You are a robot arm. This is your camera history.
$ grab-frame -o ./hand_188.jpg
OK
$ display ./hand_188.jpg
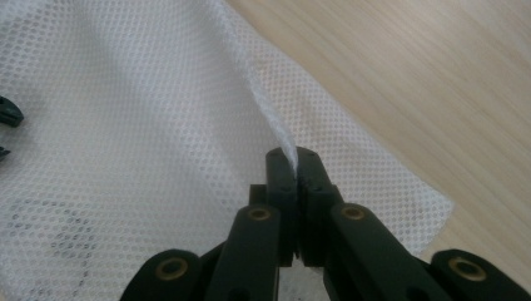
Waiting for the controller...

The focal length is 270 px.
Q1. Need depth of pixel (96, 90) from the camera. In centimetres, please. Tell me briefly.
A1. 16.5 centimetres or so.

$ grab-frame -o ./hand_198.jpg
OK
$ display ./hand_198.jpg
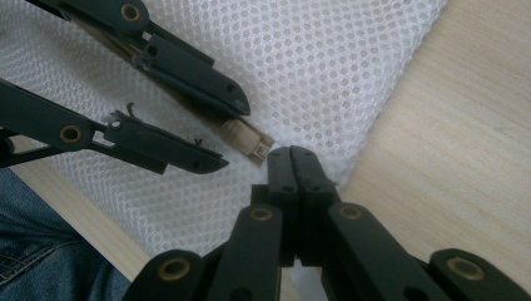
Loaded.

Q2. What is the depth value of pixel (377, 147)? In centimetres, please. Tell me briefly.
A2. Approximately 10.9 centimetres.

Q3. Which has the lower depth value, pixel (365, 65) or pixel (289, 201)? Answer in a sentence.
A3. That would be pixel (289, 201).

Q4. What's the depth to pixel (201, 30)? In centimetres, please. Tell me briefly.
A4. Around 12.1 centimetres.

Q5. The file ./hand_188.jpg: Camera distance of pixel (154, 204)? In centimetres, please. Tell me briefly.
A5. Close to 15.0 centimetres.

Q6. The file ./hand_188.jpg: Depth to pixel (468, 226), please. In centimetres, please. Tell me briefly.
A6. Roughly 17.4 centimetres.

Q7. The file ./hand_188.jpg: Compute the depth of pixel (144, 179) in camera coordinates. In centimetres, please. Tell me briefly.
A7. About 15.7 centimetres from the camera.

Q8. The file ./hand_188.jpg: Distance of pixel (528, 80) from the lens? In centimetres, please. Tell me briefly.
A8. Looks like 20.3 centimetres.

